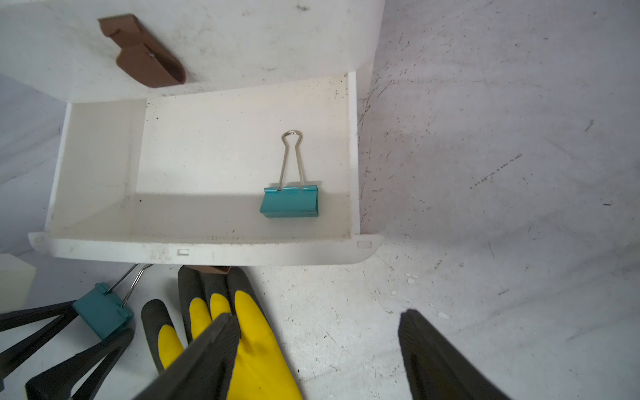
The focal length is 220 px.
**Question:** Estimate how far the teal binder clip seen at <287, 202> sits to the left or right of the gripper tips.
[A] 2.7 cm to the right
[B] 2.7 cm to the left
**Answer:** [B] 2.7 cm to the left

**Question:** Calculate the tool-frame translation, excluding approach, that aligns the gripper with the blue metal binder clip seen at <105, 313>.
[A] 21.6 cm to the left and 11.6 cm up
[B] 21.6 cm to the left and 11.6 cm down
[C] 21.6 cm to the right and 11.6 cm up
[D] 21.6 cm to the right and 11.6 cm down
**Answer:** [B] 21.6 cm to the left and 11.6 cm down

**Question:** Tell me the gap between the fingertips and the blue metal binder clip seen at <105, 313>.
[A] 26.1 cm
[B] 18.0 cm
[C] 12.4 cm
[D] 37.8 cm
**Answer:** [A] 26.1 cm

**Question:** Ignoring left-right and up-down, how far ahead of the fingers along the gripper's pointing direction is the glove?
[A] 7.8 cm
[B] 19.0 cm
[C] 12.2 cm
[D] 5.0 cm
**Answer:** [A] 7.8 cm

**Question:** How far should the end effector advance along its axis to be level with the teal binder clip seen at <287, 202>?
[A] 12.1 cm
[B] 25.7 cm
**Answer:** [A] 12.1 cm

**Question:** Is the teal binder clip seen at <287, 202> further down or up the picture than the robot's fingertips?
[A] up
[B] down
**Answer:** [A] up

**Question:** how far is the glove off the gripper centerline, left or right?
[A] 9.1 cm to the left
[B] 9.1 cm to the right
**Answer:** [A] 9.1 cm to the left

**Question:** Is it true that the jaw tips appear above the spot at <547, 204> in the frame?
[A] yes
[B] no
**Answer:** [B] no

